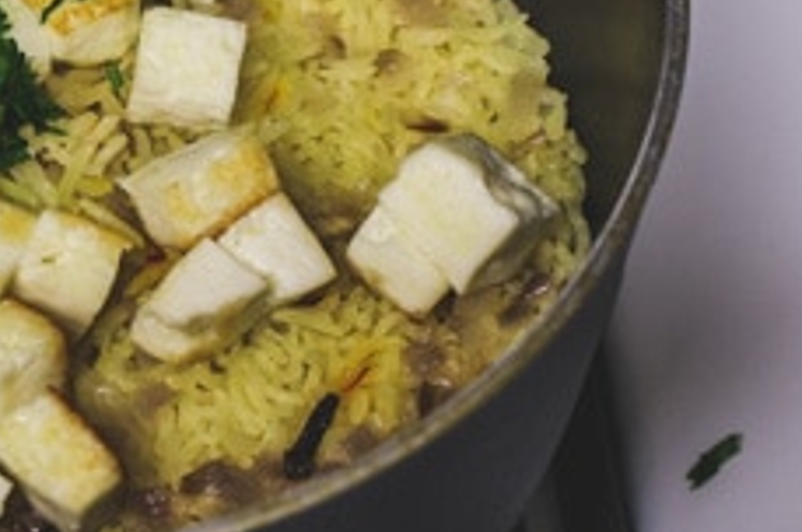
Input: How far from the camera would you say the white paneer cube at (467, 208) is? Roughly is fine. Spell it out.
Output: four hundred forty-eight millimetres
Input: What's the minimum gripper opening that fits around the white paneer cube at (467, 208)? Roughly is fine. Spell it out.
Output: twenty-one millimetres
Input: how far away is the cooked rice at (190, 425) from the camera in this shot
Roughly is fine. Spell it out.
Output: four hundred fifty-three millimetres
